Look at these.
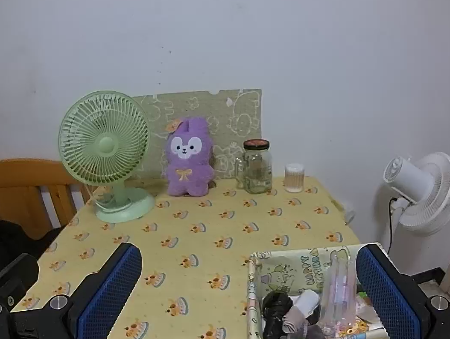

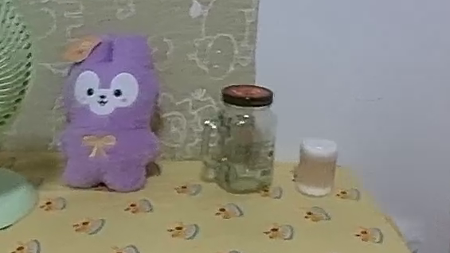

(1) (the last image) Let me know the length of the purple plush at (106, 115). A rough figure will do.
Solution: Roughly 22 centimeters.
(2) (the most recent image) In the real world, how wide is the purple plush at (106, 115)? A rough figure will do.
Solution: About 13 centimeters.
